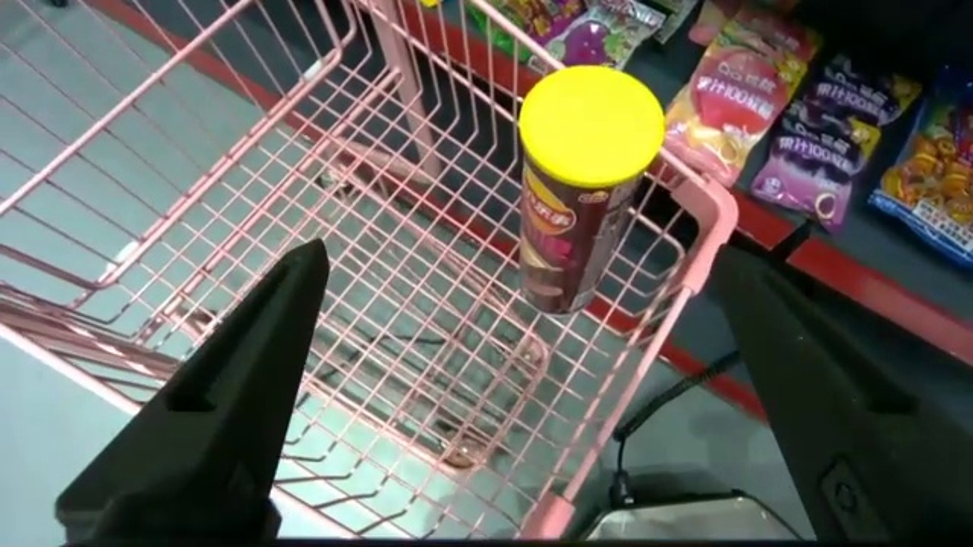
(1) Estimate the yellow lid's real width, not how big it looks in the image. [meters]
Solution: Approx. 0.068 metres
